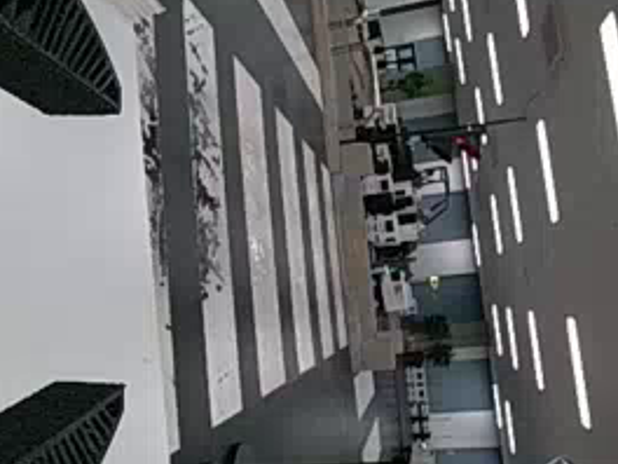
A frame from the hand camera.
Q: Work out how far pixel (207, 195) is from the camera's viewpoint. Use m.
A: Maybe 2.733 meters.
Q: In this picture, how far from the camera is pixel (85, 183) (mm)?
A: 531 millimeters.
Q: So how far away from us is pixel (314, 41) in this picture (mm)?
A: Around 6797 millimeters.
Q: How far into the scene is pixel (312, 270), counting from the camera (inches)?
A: Around 196.2 inches.
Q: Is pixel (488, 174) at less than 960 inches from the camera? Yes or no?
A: yes
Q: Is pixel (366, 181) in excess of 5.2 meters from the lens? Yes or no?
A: yes
